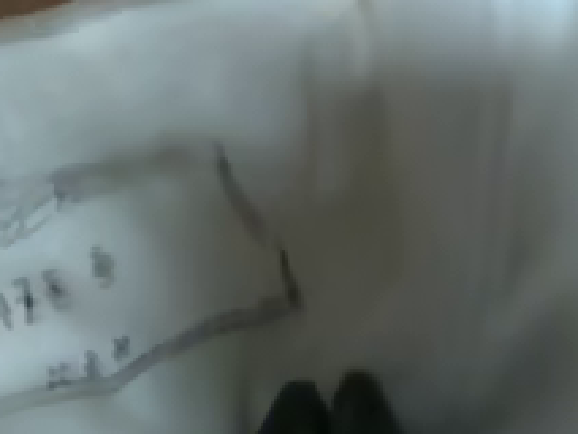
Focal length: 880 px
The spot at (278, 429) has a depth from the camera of 3 inches.
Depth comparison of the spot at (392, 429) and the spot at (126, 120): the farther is the spot at (126, 120).
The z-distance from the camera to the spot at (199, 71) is 6 inches.
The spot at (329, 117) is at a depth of 6 inches.
